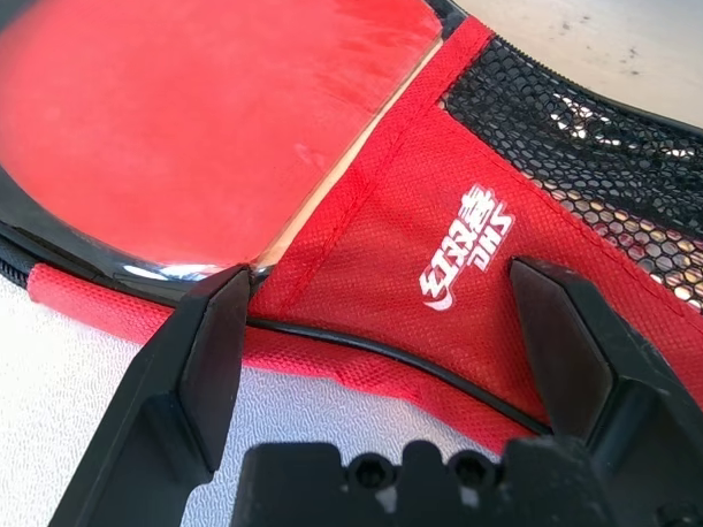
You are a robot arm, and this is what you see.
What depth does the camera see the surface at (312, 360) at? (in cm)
about 11.7 centimetres
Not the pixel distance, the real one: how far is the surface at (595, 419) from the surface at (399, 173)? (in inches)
about 3.2 inches
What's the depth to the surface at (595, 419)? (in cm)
about 7.7 centimetres
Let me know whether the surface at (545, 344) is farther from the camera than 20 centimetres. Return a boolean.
false
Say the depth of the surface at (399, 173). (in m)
about 0.132 metres
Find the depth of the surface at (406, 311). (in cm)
about 12.2 centimetres
